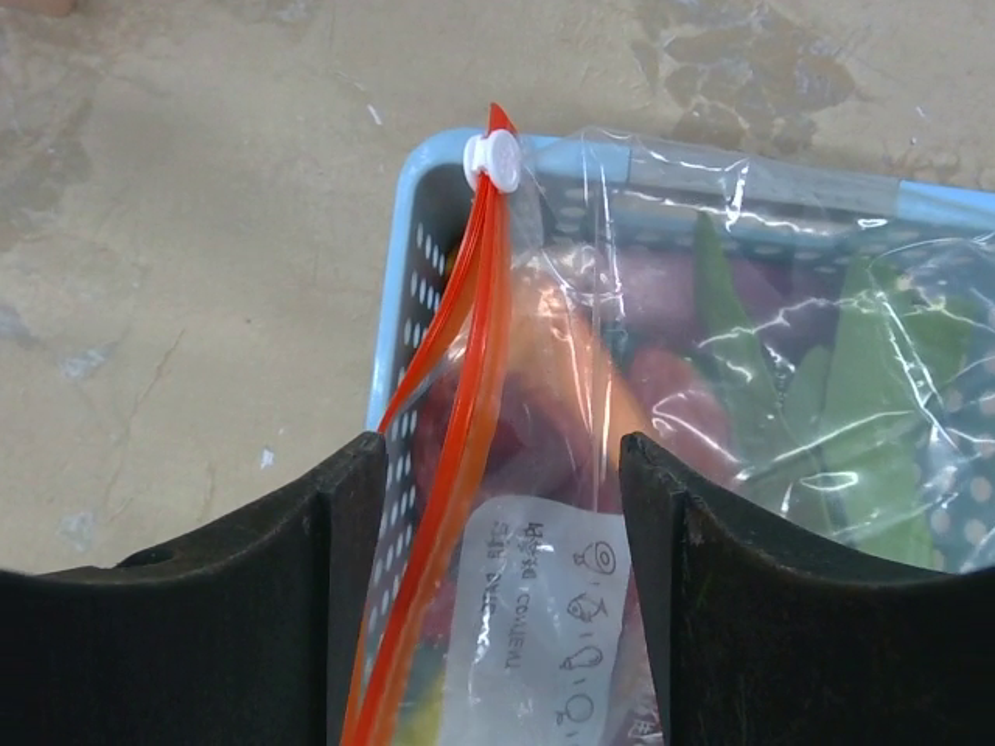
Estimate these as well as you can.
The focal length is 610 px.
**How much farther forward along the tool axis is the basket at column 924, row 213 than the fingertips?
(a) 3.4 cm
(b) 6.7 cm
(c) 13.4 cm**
(b) 6.7 cm

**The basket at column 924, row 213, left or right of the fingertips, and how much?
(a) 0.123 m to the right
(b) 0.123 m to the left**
(a) 0.123 m to the right

